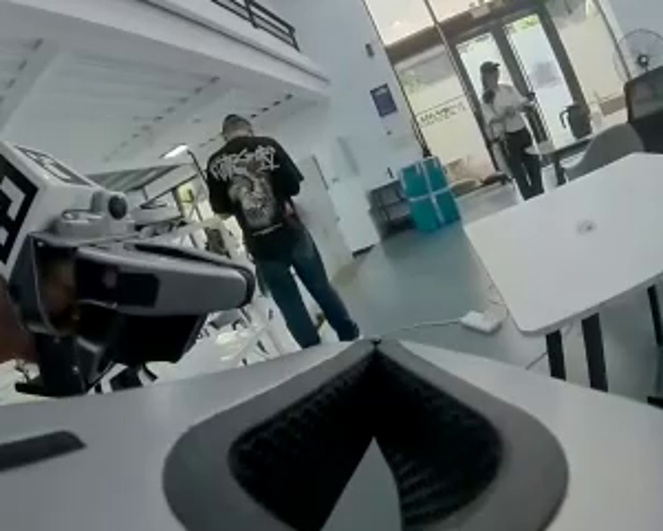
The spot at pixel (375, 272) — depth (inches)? ~149.7 in
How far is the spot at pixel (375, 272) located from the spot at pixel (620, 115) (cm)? ~286.3 cm
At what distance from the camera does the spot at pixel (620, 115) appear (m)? ~1.741 m
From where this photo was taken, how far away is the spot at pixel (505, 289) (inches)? ~23.9 in
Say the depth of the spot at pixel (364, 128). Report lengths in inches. ~191.0 in
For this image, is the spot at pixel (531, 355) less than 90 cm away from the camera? no
